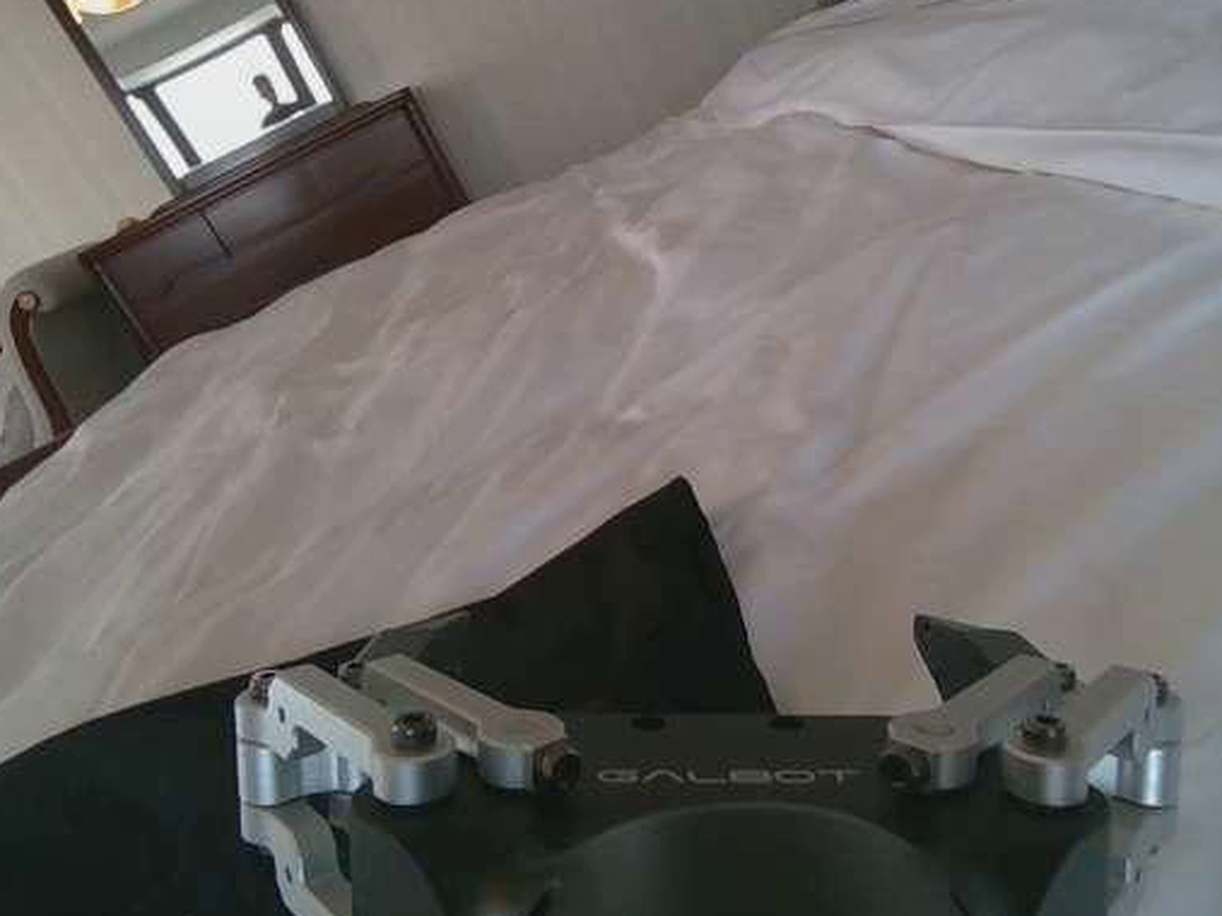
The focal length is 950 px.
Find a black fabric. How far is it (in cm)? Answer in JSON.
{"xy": [90, 861], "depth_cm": 33.7}
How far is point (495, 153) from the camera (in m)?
3.520
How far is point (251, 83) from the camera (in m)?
3.264
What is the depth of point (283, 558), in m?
0.580
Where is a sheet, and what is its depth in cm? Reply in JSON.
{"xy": [1119, 423], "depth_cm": 34.3}
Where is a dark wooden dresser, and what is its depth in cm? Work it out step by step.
Pixel: (362, 181)
Opposite edges: (118, 303), (437, 143)
Apparent size = sqrt((437 - 118)^2 + (303 - 143)^2) = 357 px
Real size: about 113.6 cm
Distance from the camera = focal length * real size / apparent size = 950 * 113.6 / 357 = 302.3 cm
